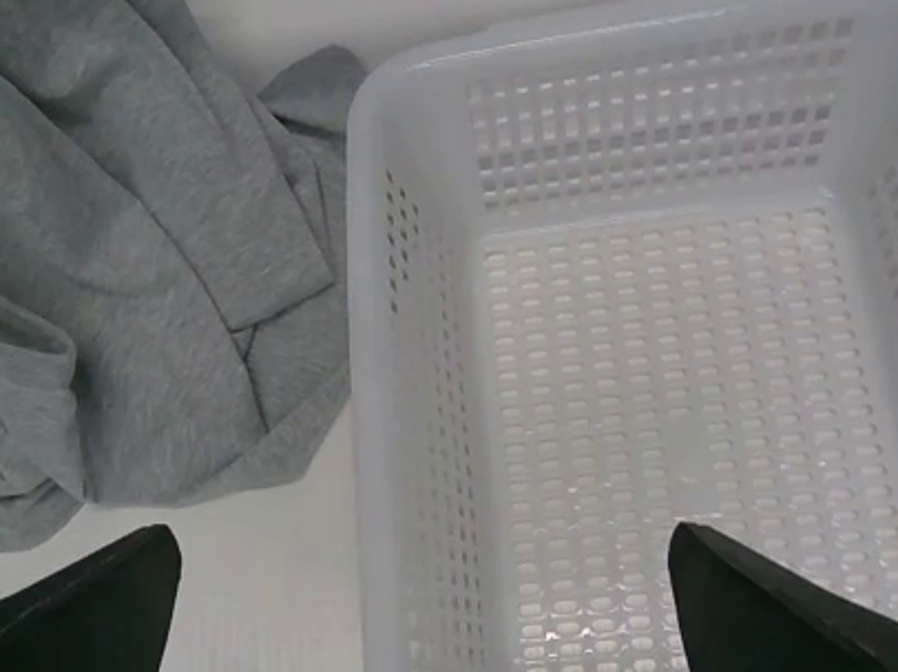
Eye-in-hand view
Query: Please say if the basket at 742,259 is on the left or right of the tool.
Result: right
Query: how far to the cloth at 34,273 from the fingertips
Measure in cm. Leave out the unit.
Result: 32.4
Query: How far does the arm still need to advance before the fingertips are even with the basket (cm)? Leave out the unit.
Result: 26.1
